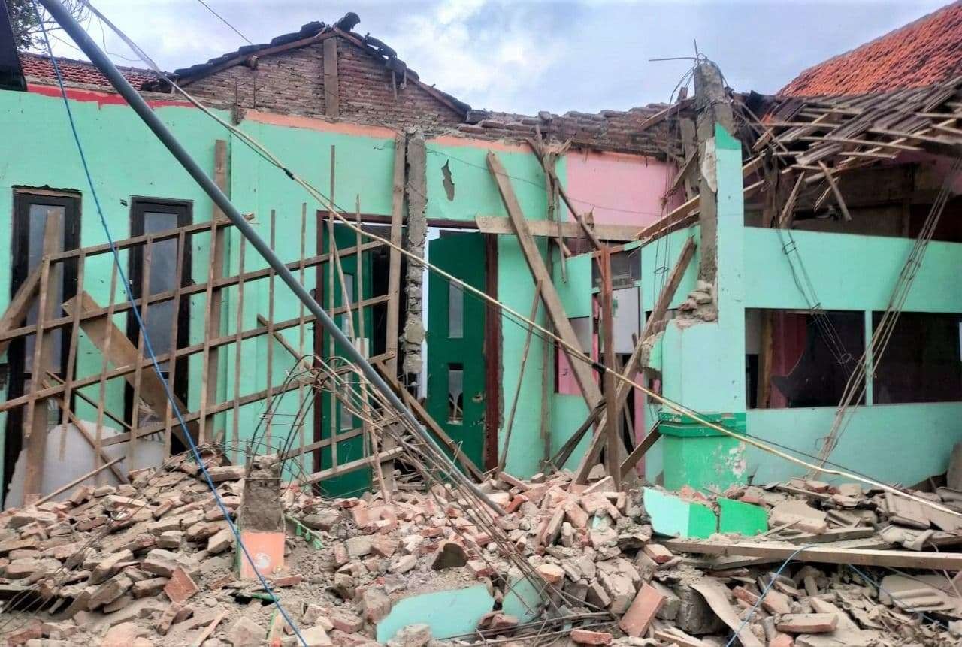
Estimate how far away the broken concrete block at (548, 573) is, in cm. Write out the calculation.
Opposite edges: (536, 572), (564, 572)
Real size ≈ 19.0 cm
Size in the image = 564 - 536 = 28 px
Focal length ≈ 720 px
Depth = focal length × real size / size in the image = 720 × 19.0 / 28 = 488.6 cm
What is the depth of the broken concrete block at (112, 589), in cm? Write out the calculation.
Opposite edges: (86, 605), (131, 579)
Real size ≈ 30.4 cm
Size in the image = √((131 - 86)² + (605 - 579)²) = 52 px
Depth = focal length × real size / size in the image = 720 × 30.4 / 52 = 420.9 cm
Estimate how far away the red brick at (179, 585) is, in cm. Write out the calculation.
Opposite edges: (173, 570), (193, 595)
Real size ≈ 19.8 cm
Size in the image = √((193 - 173)² + (595 - 570)²) = 32 px
Depth = focal length × real size / size in the image = 720 × 19.8 / 32 = 445.5 cm
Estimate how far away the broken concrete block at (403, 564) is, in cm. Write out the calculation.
Opposite edges: (396, 573), (415, 555)
Real size ≈ 17.8 cm
Size in the image = √((415 - 396)² + (573 - 555)²) = 26 px
Depth = focal length × real size / size in the image = 720 × 17.8 / 26 = 492.9 cm
